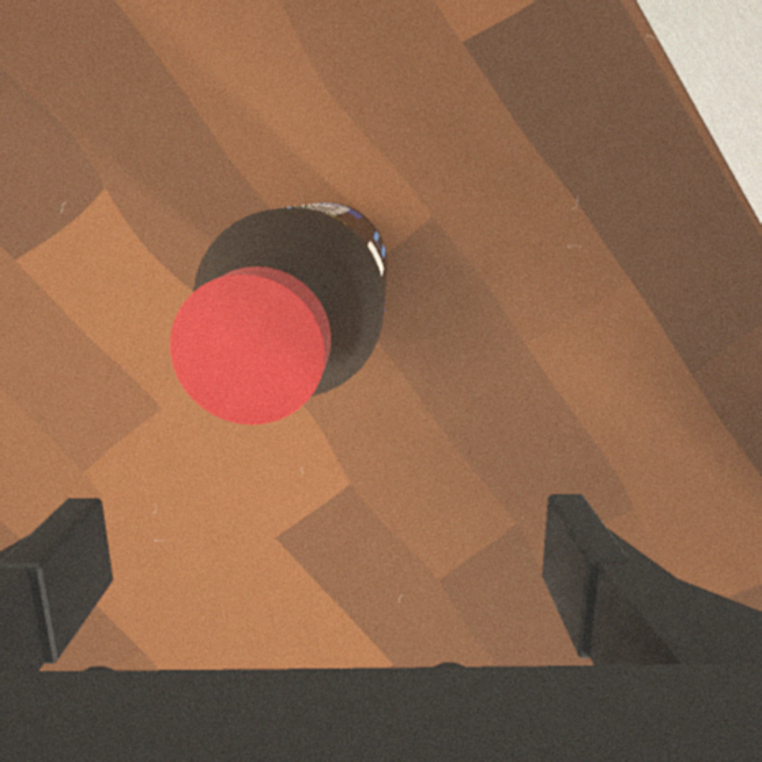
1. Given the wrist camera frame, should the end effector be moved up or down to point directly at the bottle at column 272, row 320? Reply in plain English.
Up, in the camera frame.
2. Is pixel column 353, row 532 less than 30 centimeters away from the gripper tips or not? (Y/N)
Y
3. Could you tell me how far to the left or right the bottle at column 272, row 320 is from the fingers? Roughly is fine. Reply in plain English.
Maybe 1 centimeter to the left.
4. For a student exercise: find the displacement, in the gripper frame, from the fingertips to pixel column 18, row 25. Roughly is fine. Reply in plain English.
13 centimeters to the left, 14 centimeters up and 17 centimeters forward, gripper frame.
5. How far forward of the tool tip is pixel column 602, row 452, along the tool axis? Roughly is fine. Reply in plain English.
Roughly 16 centimeters.
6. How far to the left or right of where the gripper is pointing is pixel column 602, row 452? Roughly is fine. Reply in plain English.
Approximately 12 centimeters to the right.
